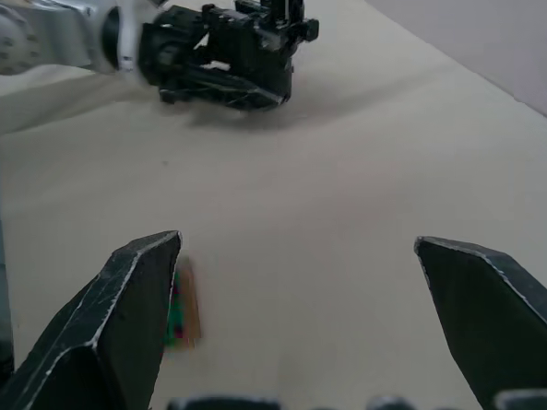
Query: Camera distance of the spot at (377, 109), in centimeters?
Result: The depth is 28.1cm.
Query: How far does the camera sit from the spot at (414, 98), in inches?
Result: Close to 11.4in.
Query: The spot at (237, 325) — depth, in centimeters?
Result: It's about 17.9cm away.
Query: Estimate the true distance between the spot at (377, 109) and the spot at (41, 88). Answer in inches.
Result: They're about 11.5in apart.
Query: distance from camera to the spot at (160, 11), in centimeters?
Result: About 25.2cm.
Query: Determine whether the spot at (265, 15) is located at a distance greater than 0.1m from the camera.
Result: Yes
